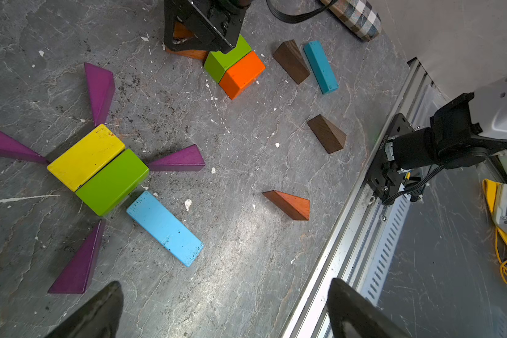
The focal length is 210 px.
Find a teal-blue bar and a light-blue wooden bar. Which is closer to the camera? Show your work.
Teal-blue bar: pixel (320, 67), depth ≈ 36.1 cm
Light-blue wooden bar: pixel (165, 228), depth ≈ 21.8 cm
Compare the depths: 21.8 < 36.1
Closer to the camera: light-blue wooden bar
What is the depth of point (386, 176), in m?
0.379
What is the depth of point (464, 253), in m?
0.450
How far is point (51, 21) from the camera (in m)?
0.226
